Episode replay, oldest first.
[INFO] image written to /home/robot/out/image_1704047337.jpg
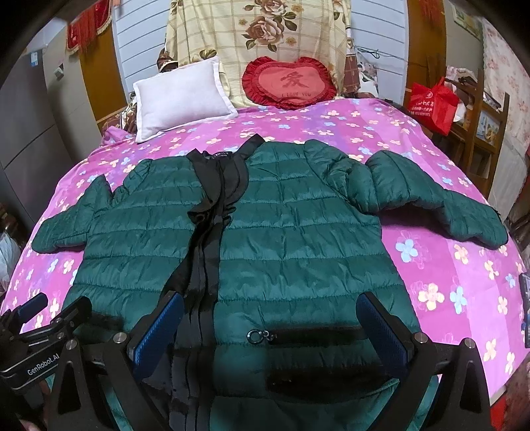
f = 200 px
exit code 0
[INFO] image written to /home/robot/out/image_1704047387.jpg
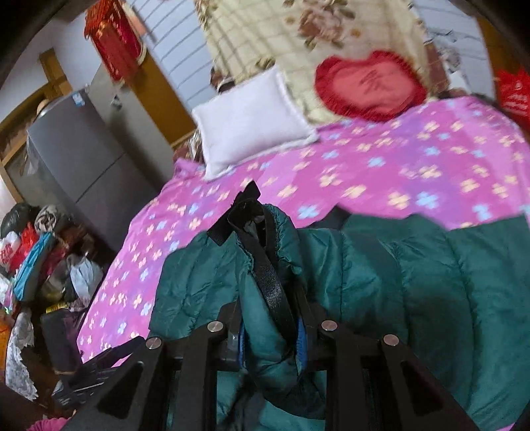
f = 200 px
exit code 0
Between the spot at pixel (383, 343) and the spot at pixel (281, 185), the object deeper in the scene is the spot at pixel (281, 185).
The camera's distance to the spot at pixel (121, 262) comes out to sixty-four centimetres.
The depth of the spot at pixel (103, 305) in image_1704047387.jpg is fifty centimetres.
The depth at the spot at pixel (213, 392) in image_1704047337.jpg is thirteen centimetres.
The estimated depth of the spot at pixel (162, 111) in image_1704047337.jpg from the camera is sixty-three centimetres.
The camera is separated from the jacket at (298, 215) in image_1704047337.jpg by twenty-seven centimetres.
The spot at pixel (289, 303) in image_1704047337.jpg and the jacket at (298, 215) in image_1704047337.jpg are twelve centimetres apart.
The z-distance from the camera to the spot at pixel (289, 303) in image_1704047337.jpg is eighteen centimetres.
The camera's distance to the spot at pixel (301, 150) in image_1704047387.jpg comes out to fifty-seven centimetres.
